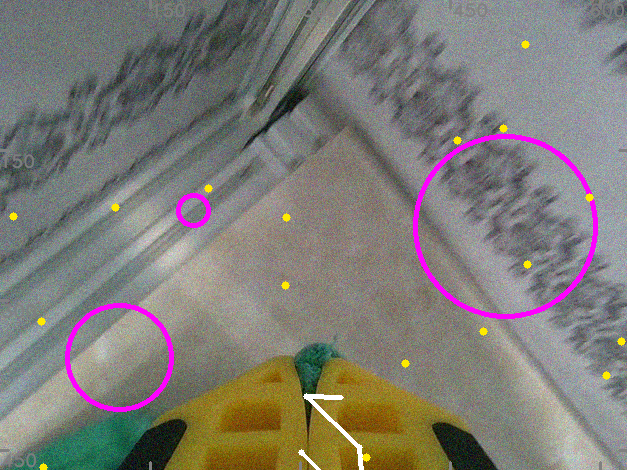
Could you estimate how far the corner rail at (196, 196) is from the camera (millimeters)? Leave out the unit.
277
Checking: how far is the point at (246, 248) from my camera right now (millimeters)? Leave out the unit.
268
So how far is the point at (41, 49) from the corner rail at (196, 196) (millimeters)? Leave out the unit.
162
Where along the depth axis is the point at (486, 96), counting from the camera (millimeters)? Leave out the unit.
225
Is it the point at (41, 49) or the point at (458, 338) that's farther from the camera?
point at (458, 338)
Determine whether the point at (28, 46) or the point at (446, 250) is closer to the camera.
point at (28, 46)
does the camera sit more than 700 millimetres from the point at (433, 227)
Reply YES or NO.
NO
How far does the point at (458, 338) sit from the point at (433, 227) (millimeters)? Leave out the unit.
96
